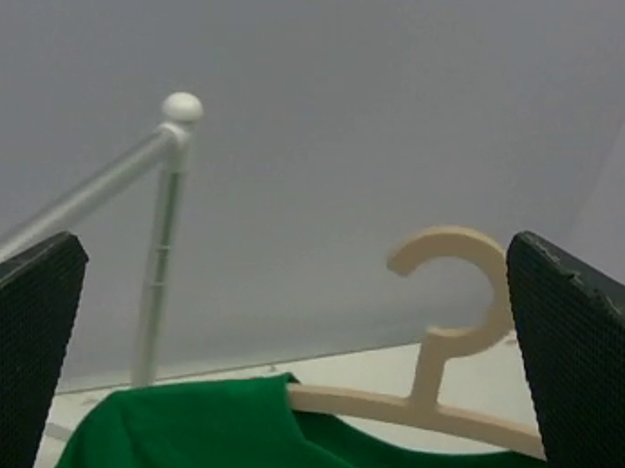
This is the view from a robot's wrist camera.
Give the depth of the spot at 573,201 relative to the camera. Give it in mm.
1083 millimeters

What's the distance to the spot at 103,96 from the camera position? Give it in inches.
26.5 inches

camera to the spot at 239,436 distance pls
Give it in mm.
459 millimeters

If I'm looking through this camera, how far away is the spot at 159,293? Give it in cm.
64.7 centimeters

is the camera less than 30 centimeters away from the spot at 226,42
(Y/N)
N

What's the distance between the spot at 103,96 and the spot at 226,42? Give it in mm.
131 millimeters

